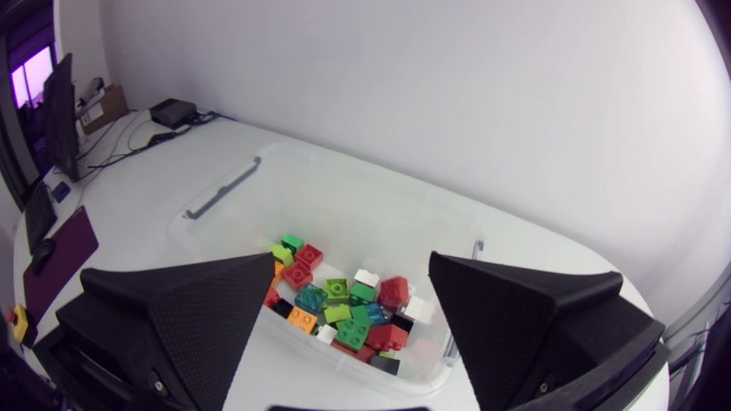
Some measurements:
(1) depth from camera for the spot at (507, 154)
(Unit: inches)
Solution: The camera is separated from the spot at (507, 154) by 17.7 inches.
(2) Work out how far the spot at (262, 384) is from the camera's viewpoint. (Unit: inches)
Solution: The spot at (262, 384) sits 9.7 inches from the camera.
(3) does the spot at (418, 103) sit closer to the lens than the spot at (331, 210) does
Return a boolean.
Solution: False
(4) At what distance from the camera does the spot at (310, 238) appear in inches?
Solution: The spot at (310, 238) is at a depth of 15.1 inches.
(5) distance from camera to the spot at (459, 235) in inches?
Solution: Measured from the camera, the spot at (459, 235) is 10.0 inches away.
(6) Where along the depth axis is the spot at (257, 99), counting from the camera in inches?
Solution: Measured from the camera, the spot at (257, 99) is 26.9 inches away.
